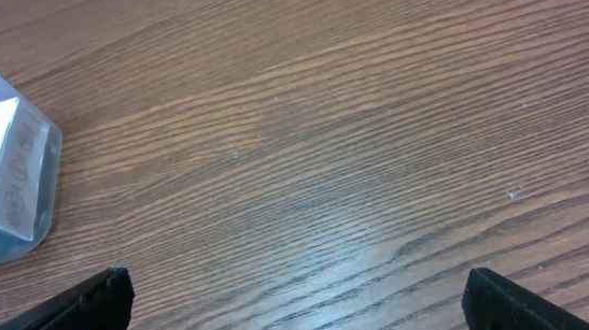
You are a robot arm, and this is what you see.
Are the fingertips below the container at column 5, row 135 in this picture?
Yes.

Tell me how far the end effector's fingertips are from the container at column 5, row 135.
Around 240 millimetres, I'd say.

